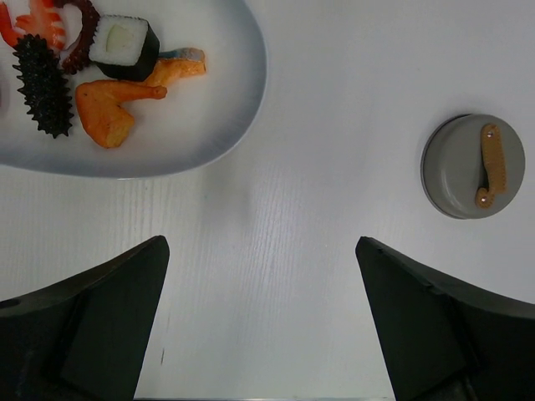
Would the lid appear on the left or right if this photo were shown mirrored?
Left
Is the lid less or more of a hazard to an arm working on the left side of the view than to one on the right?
Less
